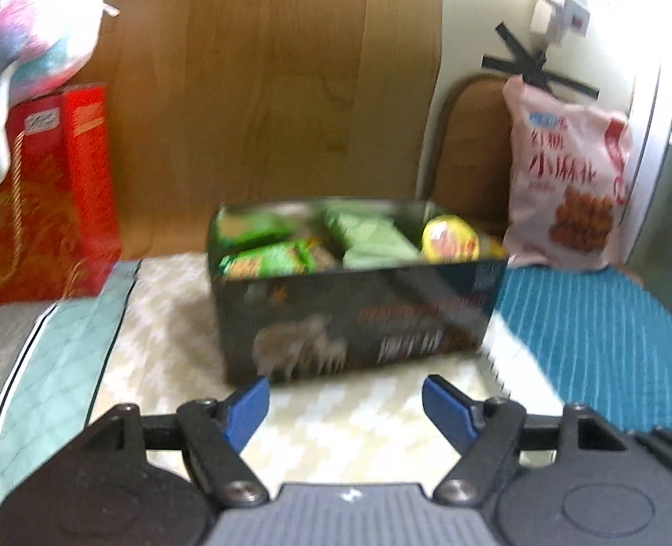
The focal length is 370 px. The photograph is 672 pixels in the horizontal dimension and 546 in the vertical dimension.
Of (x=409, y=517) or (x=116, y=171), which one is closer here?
(x=409, y=517)

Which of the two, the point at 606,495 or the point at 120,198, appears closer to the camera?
the point at 606,495

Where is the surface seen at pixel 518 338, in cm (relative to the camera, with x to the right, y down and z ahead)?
(15.2, 5.3, 27.1)

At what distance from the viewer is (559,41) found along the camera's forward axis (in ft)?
1.051

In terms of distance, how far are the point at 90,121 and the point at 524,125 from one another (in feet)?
1.470

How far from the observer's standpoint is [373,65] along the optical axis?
1.081ft

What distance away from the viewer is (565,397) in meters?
0.217

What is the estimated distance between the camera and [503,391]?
22.3 cm

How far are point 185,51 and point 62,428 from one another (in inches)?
13.17

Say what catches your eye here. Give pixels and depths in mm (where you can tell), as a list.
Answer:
- pink snack bag [567,177]: 347 mm
- red gift bag [34,197]
- yellow round pack [450,238]: 259 mm
- wooden board [269,84]: 325 mm
- pastel plush toy [25,45]
- dark open box [352,333]: 216 mm

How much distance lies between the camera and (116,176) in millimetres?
330

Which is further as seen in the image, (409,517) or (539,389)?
(539,389)

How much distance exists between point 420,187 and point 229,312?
12.40 inches

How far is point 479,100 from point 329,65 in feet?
0.588

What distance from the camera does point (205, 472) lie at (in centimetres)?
6.2

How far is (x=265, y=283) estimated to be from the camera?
0.186m

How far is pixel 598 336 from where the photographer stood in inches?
10.94

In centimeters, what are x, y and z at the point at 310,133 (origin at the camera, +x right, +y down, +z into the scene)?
(-2.8, -14.7, 36.4)
